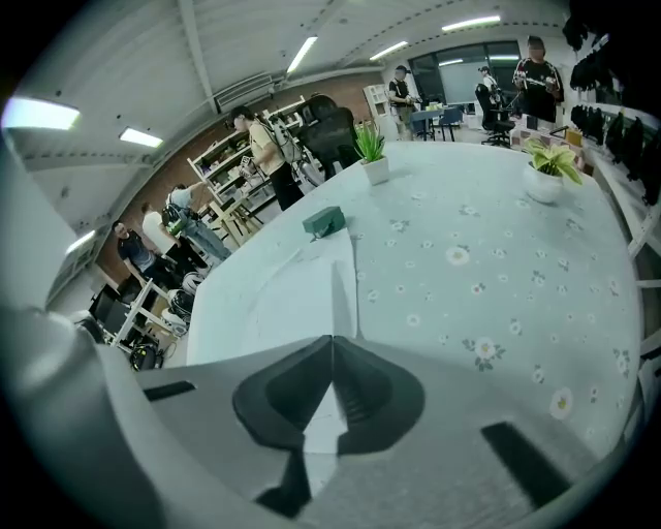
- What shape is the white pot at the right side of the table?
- The pot is rounded, like a bowl.
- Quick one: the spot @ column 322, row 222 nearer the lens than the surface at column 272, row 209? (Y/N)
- Y
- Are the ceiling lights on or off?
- The ceiling lights are on.
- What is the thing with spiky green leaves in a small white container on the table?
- A potted plant
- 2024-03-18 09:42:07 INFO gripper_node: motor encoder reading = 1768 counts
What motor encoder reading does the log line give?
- 1768 counts
